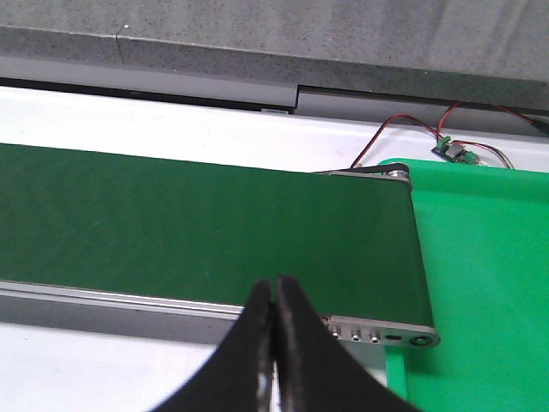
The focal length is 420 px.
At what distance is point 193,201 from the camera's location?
1.230ft

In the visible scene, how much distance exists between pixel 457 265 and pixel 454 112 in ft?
0.768

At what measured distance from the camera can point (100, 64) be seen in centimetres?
54.8

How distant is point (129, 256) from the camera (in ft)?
1.091

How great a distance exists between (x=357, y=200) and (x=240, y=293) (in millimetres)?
141

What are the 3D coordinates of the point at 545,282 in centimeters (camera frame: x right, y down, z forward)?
(26.4, 8.4, 41.0)

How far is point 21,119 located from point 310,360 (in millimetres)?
583

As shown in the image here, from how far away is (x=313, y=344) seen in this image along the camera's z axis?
7.9 cm

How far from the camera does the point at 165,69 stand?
0.540 m

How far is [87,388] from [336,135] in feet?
1.294

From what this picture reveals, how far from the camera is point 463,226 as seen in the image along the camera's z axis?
0.456 metres

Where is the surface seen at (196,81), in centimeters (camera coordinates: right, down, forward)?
(-10.0, -15.2, 56.6)

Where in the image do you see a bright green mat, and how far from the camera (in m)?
(480, 283), 0.406 m

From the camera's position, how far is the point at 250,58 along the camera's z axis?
0.512 metres

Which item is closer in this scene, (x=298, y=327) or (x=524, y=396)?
(x=298, y=327)

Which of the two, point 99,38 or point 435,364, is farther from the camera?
point 99,38

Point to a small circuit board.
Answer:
[449, 152]

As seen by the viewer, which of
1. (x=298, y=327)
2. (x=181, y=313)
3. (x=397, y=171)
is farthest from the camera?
(x=397, y=171)

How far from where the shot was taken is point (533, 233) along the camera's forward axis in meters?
0.452
